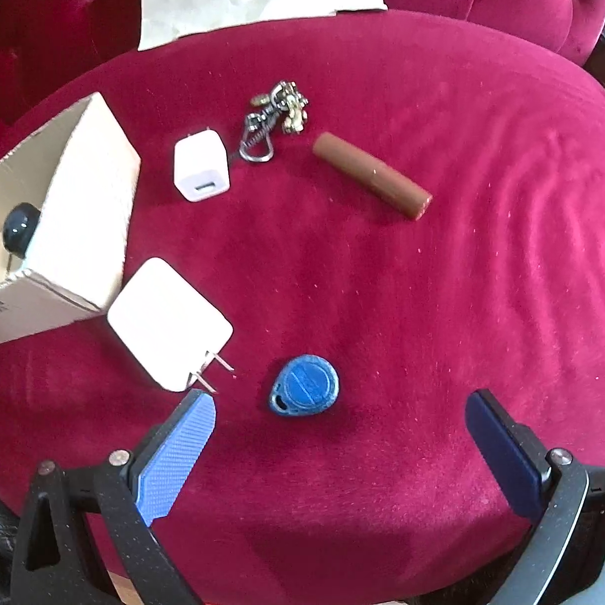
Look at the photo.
With the least rotation, the arm should get the white plug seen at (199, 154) off the edge of the image. Should the camera yaw left or right? -> right
Turn the image a quarter turn counterclockwise. Which of the white plug or the blue tag seen at (307, 384) would then be further left? -> the white plug
If the photo were rotated 180 degrees, would the blue tag seen at (307, 384) be to the right or left of the white plug? -> left
If each object's y is its pixel distance from the top edge of the image, which is farther from zero, the blue tag seen at (307, 384) or the white plug? -> the blue tag
